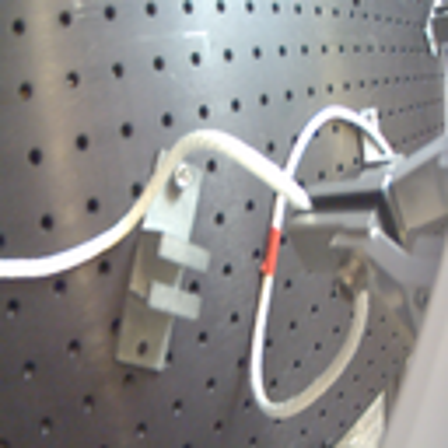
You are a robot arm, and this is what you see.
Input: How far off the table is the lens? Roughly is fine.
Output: 0.18 m
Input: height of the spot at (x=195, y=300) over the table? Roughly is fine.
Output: 0.03 m
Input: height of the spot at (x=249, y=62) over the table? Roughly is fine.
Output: 0.00 m
